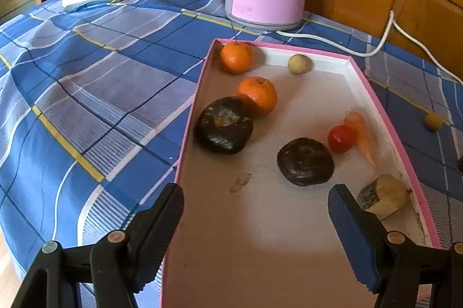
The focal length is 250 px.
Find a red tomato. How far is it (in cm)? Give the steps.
Pixel: (339, 138)
Edges: (341, 124), (341, 153)
Apparent size = 153 − 124 = 29 px
Physical size ≈ 2.7 cm
Depth = focal length × physical size ÷ apparent size = 250 × 2.7 ÷ 29 = 23.3 cm
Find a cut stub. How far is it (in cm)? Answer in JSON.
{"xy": [382, 195], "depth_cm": 16.5}
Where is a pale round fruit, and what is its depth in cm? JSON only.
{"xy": [299, 63], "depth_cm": 30.6}
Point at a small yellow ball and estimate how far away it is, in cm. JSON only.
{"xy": [434, 120], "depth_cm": 28.3}
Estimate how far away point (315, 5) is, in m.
0.528
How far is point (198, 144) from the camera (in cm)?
21.1
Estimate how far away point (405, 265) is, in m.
0.056
